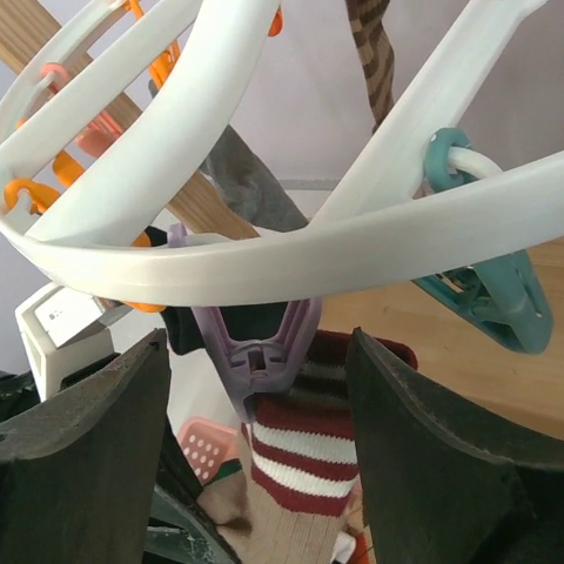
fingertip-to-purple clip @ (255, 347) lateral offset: Left by 0.1 cm
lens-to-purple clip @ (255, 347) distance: 15.4 cm
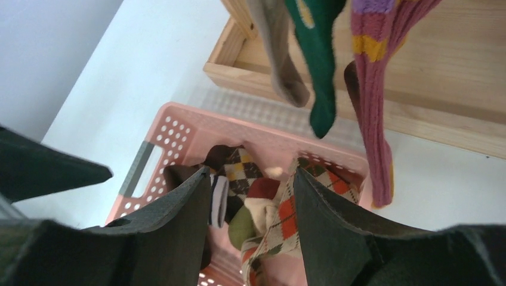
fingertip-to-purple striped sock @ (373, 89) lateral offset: Right by 6.3 cm
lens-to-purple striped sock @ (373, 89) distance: 13.2 cm
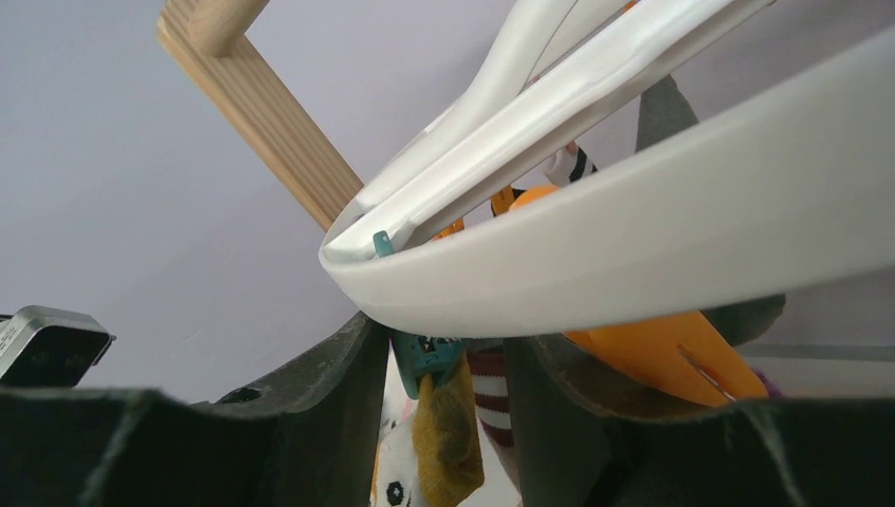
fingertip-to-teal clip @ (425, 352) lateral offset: Left by 0.6 cm
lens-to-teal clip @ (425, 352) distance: 13.6 cm
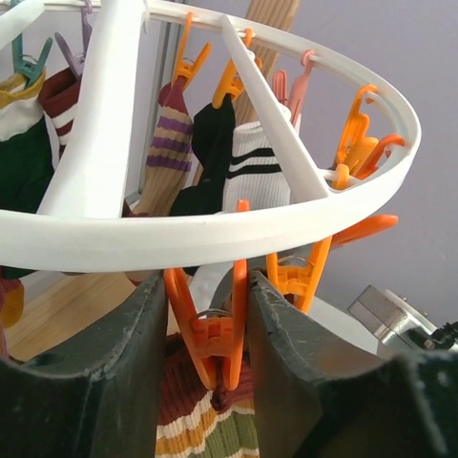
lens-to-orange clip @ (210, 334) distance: 14.9 cm
